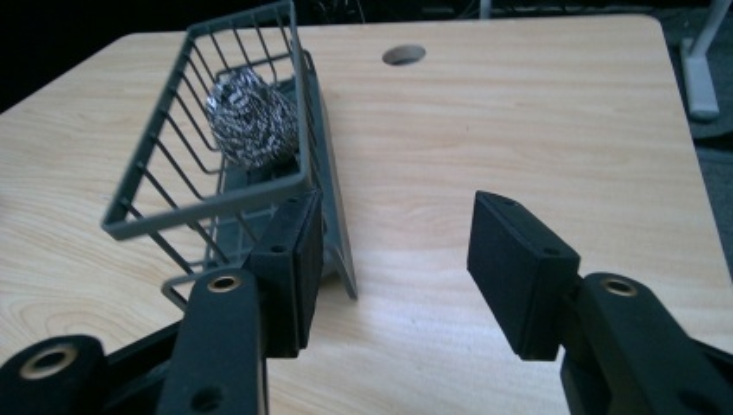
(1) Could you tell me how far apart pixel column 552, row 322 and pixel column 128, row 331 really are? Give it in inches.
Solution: It's about 10.3 inches.
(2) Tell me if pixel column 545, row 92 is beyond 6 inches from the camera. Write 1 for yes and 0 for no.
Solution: 1
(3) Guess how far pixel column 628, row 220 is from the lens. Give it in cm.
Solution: 23.0 centimetres from the camera.
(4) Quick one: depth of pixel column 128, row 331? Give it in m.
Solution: It's about 0.243 metres away.
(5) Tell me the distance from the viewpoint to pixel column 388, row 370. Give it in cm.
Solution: The depth is 19.7 centimetres.
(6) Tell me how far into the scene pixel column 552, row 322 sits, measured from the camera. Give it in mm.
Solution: Looks like 75 millimetres.
